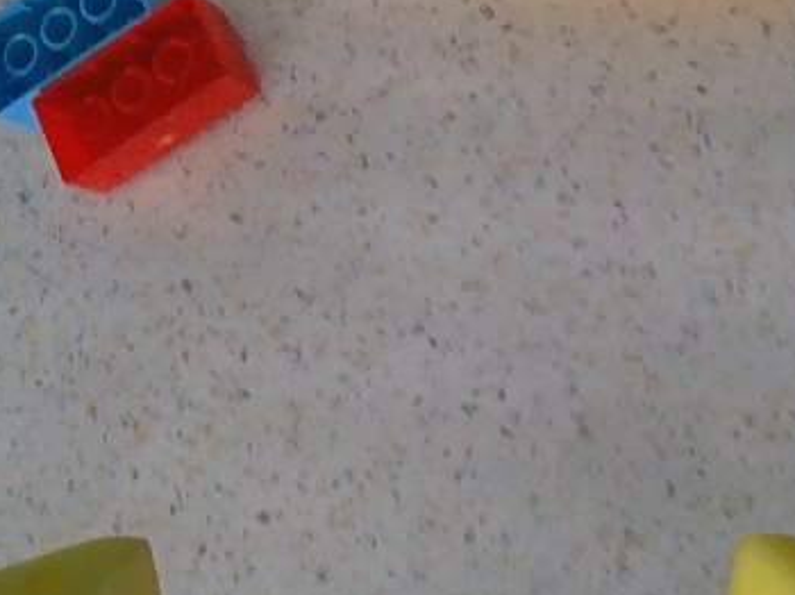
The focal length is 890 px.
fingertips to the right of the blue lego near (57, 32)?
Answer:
Yes
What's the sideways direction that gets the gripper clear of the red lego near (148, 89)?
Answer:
Right
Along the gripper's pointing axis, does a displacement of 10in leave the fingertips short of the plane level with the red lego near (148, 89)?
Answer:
No
